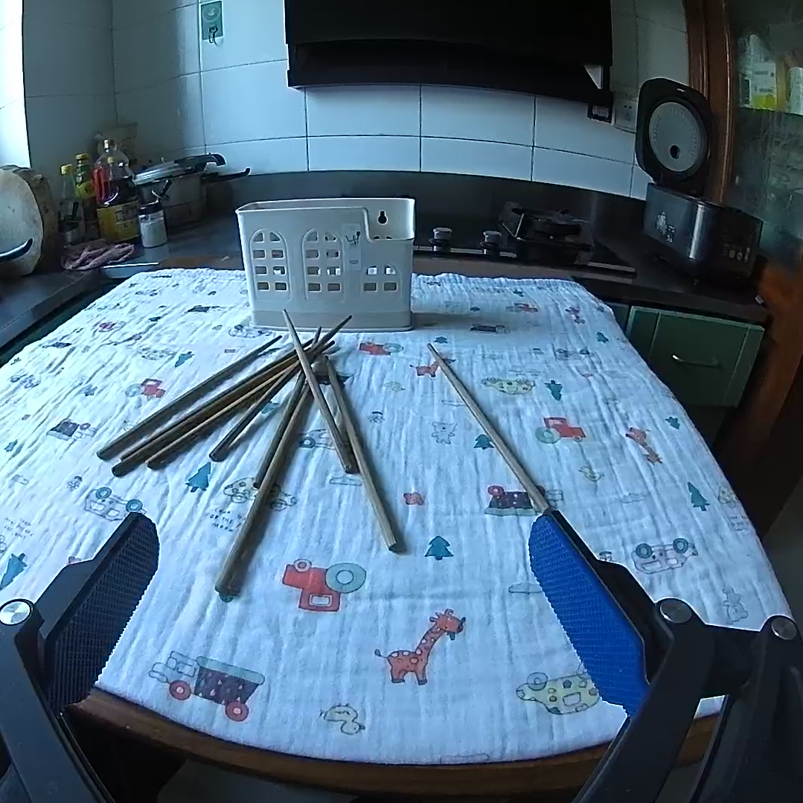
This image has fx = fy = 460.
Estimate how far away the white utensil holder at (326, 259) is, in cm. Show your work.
Physical span: about 19.0 cm
Opposite edges: (244, 264), (411, 264)
Span in the image = 411 - 244 = 167 px
Distance = focal length * physical span / span in the image = 460 * 19.0 / 167 = 52.3 cm
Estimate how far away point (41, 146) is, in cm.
93.2
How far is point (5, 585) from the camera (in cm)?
22.3
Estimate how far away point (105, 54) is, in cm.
105.5
